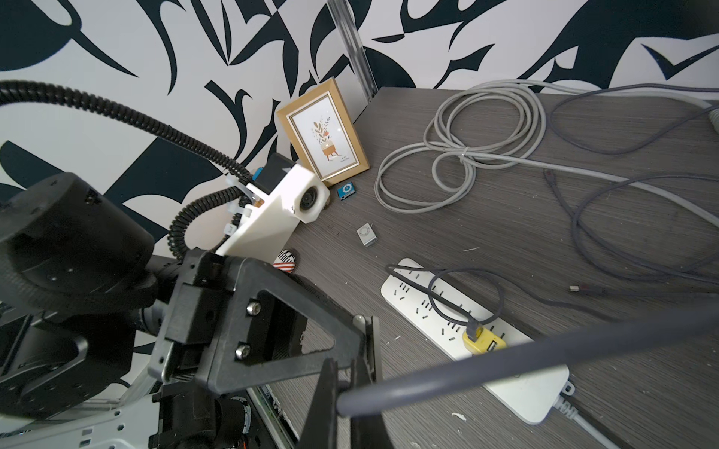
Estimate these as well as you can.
**Question:** If the robot's rightward approach in the camera view was meant to end in line with the white power strip near column 424, row 307, which error did it make, stopped short or overshot?
(1) overshot (2) stopped short
**Answer:** (2)

**Question:** Where would the yellow charger near column 482, row 339 land, bottom or top, once the image is given a quarter-turn clockwise?
(1) top (2) bottom
**Answer:** (2)

